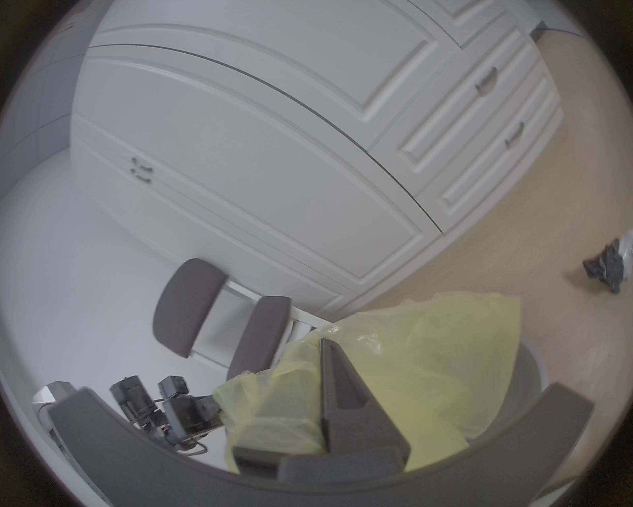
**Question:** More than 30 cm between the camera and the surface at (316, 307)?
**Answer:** Yes.

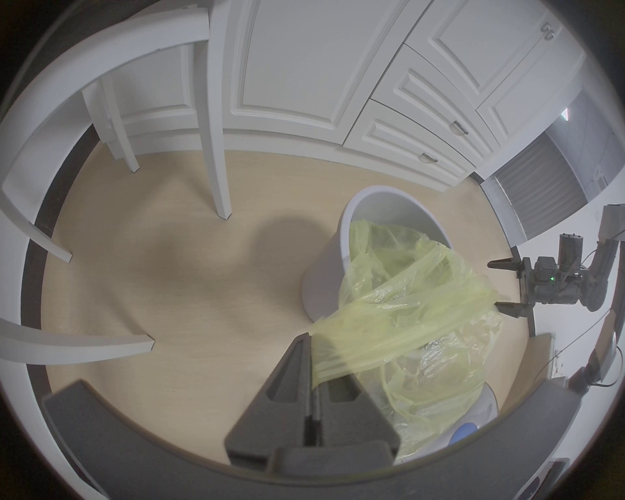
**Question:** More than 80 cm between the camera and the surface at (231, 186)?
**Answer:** No.

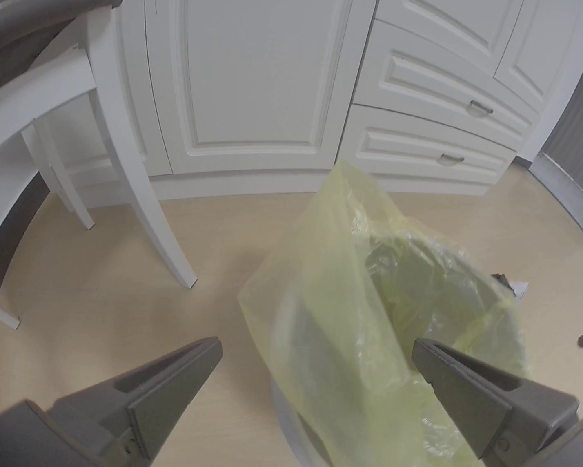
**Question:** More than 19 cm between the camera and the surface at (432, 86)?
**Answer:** Yes.

